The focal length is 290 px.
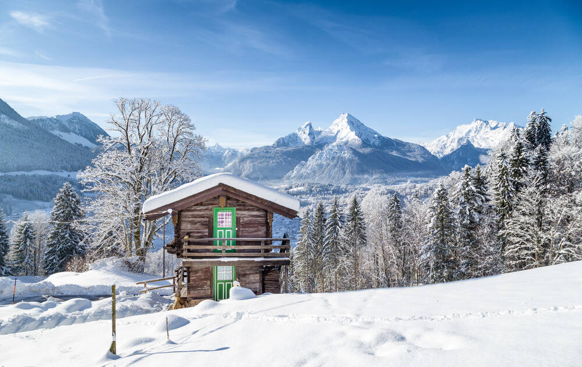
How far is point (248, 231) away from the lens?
15.5 meters

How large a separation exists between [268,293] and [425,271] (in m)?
26.2

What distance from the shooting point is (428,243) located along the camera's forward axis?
29.1 metres

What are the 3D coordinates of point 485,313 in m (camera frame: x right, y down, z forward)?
(4.40, 2.93, 6.59)

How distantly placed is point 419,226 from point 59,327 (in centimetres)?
3493

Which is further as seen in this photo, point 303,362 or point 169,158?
point 169,158

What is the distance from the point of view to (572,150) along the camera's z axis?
33.4m

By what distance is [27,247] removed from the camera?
132ft

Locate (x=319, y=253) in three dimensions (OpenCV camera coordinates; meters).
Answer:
(4.27, 10.53, 44.12)

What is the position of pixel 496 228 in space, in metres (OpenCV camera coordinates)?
(21.26, 4.61, 30.20)

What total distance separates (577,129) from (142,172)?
6466 cm

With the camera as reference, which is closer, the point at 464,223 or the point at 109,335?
the point at 109,335

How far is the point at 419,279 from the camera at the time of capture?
3678 centimetres

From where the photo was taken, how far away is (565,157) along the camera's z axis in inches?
1282

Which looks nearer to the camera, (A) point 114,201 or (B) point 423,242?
(A) point 114,201

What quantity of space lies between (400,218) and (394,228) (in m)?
2.22

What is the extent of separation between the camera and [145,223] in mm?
24516

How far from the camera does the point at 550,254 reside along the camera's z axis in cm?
2300

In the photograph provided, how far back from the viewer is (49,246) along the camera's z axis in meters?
35.7

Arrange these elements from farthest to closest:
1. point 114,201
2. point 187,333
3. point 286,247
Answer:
point 114,201 > point 286,247 > point 187,333

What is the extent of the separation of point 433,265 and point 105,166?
1229 inches

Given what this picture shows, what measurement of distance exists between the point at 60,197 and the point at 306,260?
108ft

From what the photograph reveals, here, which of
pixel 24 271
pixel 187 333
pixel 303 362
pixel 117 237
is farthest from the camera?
pixel 24 271
